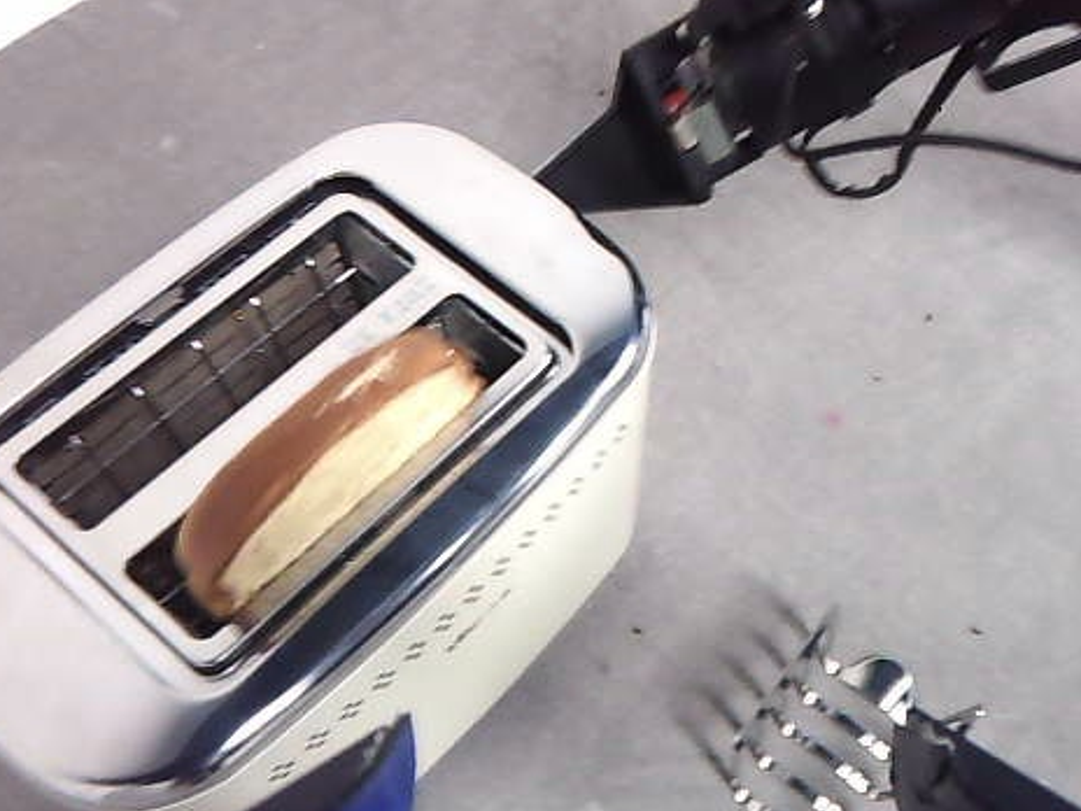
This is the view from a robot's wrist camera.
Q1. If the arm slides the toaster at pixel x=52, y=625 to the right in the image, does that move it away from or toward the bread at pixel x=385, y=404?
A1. toward

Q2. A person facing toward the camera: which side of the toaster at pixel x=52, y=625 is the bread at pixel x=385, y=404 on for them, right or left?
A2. left

